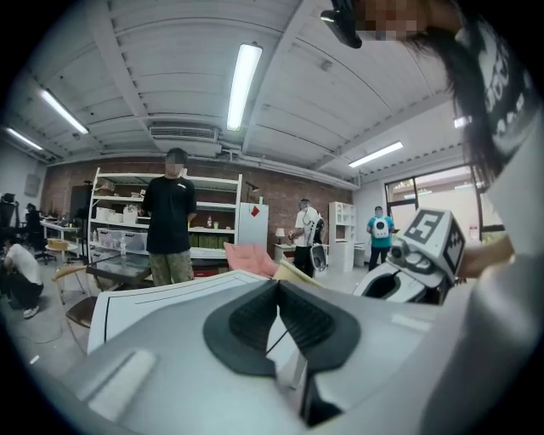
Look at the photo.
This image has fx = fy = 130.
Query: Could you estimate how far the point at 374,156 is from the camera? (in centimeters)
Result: 219.3
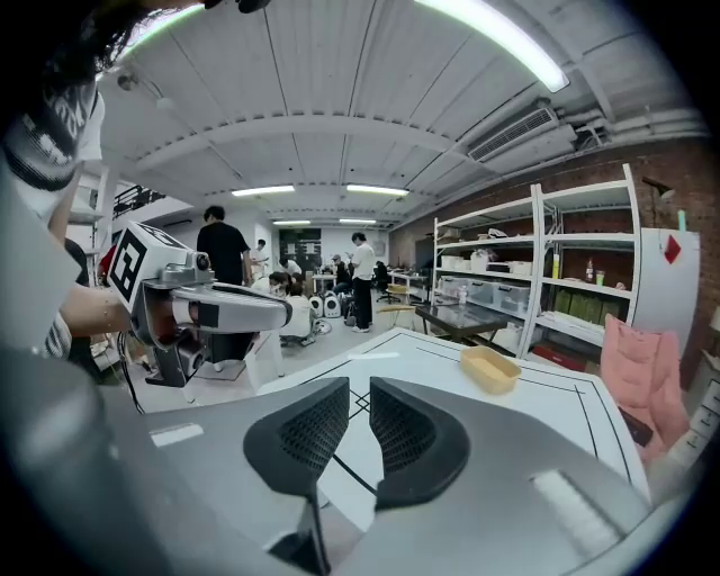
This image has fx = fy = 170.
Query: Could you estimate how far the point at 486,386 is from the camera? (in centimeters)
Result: 35.1
